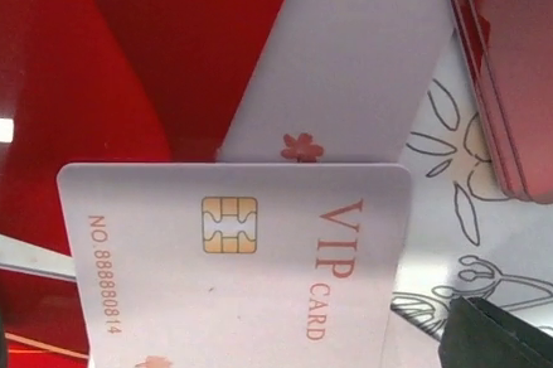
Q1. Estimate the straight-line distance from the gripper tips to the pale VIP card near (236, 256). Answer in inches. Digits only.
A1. 0.6

